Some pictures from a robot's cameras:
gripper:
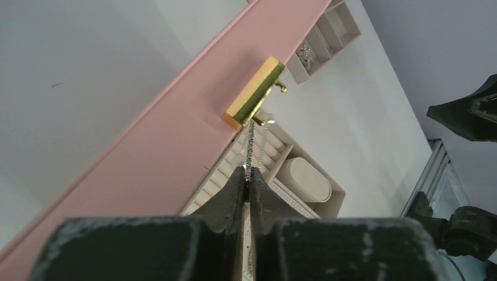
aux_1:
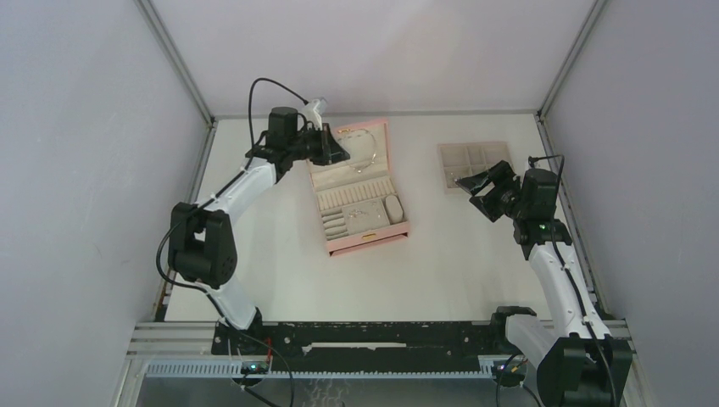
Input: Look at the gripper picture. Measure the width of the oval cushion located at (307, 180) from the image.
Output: My estimate is 42 mm.
